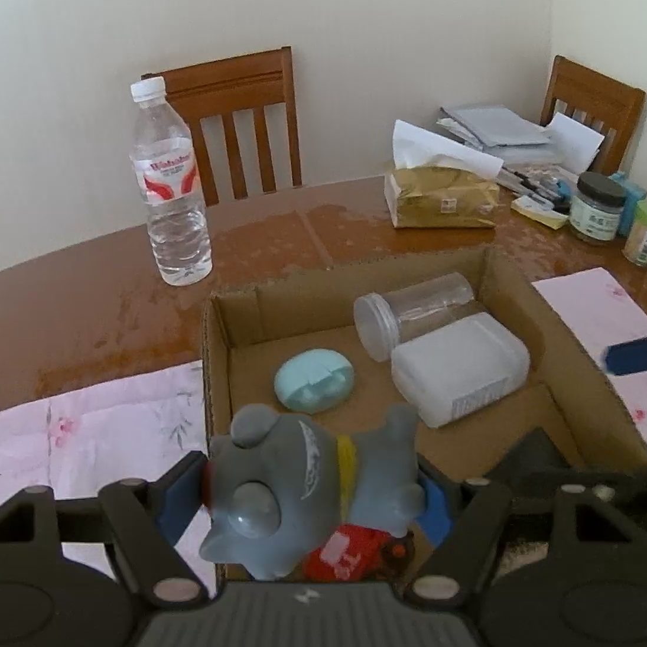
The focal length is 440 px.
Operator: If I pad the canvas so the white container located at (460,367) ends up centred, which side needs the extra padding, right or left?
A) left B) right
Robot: B
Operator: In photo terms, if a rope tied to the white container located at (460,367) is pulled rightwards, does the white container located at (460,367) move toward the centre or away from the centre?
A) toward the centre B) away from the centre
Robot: B
